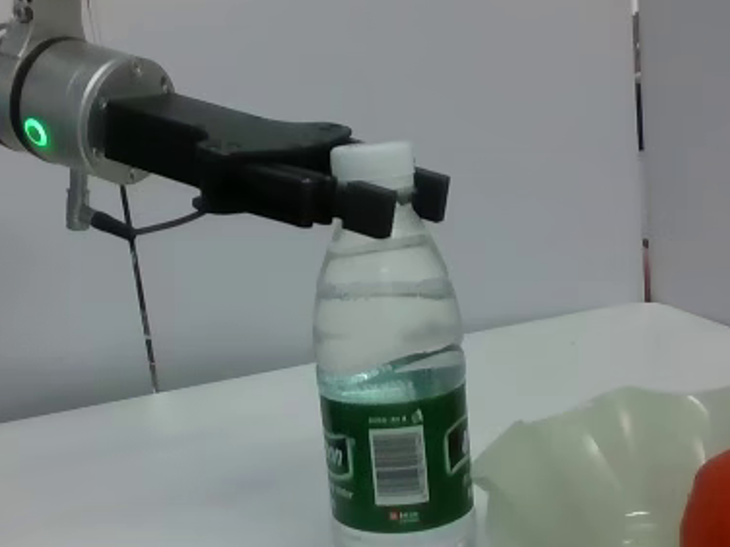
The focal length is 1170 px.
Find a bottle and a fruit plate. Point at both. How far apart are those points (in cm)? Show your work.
Bottle: at (389, 328), depth ≈ 45.9 cm
Fruit plate: at (587, 483), depth ≈ 54.9 cm
Difference in the image plane ≈ 12.0 cm
Depth difference = 54.9 − 45.9 = 9.0 cm
Distance = √(difference in the image plane² + depth difference²) = √(12.0² + 9.0²) = 15.0 cm
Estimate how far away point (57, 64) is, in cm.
49.2
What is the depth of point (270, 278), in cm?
89.7
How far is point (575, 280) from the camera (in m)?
0.950
